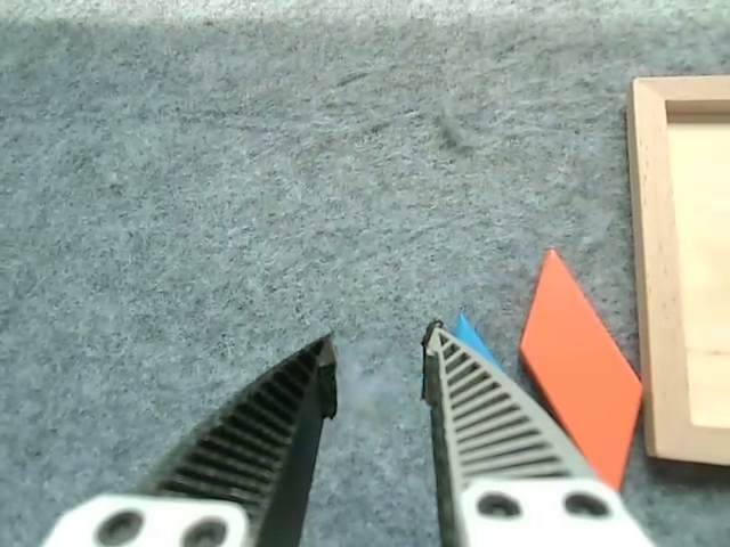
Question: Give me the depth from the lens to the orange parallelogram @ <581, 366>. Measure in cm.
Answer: approx. 14.7cm

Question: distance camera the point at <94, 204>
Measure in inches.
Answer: approx. 8.3in

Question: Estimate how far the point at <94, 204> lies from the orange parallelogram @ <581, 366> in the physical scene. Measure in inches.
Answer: approx. 7.6in

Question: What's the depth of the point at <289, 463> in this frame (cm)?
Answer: approx. 9.3cm

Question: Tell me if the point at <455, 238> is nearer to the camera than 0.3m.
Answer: yes

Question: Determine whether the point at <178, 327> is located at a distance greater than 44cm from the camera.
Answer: no

